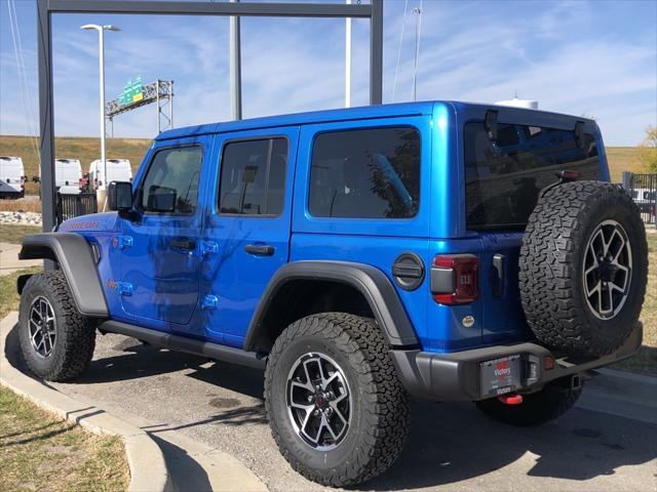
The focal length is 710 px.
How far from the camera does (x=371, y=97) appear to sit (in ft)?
26.5

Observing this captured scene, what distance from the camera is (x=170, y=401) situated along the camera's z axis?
5402 mm

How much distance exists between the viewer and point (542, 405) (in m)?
4.70

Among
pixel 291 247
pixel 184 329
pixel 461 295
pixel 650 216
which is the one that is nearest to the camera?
pixel 461 295

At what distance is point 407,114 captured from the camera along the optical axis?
3648mm

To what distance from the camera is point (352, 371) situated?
358 centimetres

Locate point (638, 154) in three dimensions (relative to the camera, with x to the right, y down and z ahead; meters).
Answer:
(22.76, -6.76, 52.41)

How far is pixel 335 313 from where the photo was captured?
3891 mm

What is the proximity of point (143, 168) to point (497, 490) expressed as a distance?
338 centimetres

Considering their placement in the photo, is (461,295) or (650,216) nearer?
(461,295)

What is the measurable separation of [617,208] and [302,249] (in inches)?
66.0

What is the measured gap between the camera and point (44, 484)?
352cm

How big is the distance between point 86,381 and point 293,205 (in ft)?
9.38

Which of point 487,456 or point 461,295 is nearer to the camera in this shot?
point 461,295

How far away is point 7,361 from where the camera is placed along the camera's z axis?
5887mm

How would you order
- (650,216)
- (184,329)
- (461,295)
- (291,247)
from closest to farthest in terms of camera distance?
(461,295) < (291,247) < (184,329) < (650,216)

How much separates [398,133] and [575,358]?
150 cm

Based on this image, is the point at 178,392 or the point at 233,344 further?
the point at 178,392

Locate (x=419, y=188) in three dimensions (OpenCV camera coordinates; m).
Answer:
(0.45, -0.29, 3.57)

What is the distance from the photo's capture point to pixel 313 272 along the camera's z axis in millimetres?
3783

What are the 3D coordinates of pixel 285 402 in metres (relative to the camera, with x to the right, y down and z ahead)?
(-0.24, 0.87, 3.95)

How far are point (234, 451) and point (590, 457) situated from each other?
217 cm

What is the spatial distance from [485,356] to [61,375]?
3.67m
